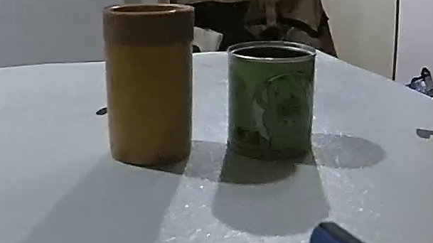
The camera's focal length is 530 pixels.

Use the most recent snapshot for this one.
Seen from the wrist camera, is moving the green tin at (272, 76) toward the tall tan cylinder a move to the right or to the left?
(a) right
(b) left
(b) left
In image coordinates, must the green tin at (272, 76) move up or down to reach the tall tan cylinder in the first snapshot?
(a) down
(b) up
(b) up
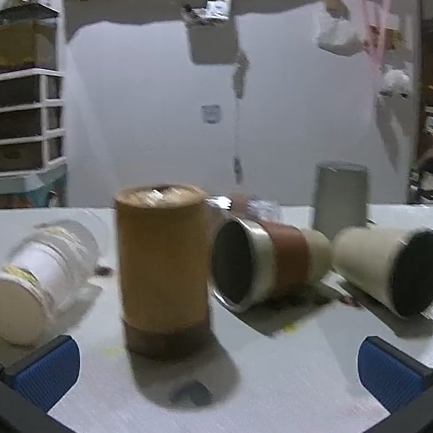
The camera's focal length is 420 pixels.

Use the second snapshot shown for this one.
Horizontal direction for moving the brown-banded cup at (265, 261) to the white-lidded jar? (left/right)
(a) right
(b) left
(b) left
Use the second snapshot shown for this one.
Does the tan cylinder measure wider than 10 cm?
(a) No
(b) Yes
(a) No
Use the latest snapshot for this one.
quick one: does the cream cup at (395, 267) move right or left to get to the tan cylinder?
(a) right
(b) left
(b) left
